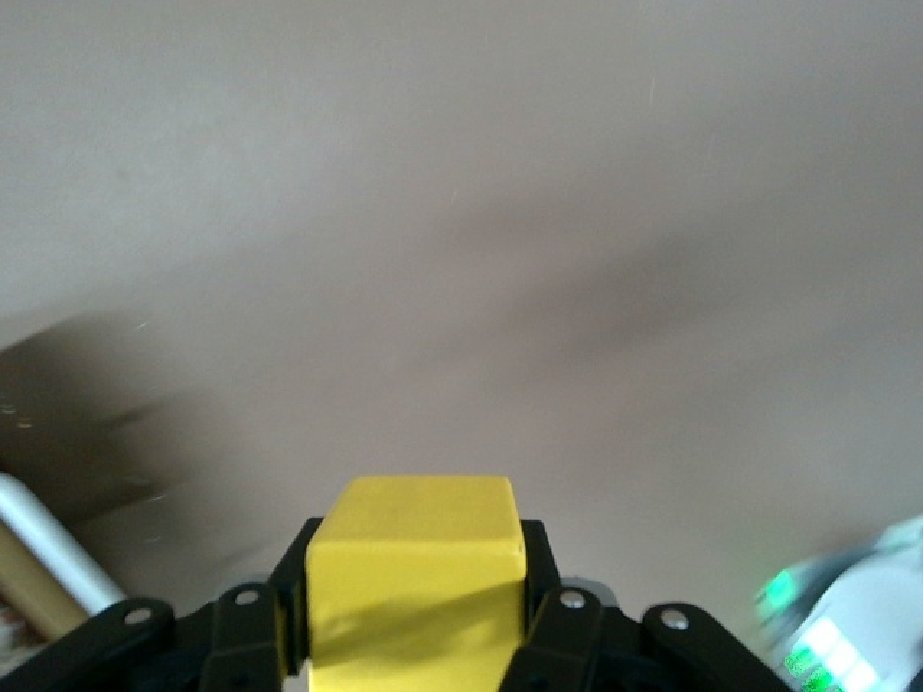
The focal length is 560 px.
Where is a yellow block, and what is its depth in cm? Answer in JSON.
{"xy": [414, 555], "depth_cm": 12.2}
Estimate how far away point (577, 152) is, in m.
0.440
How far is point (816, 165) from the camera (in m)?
0.461
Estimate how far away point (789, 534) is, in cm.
59.6
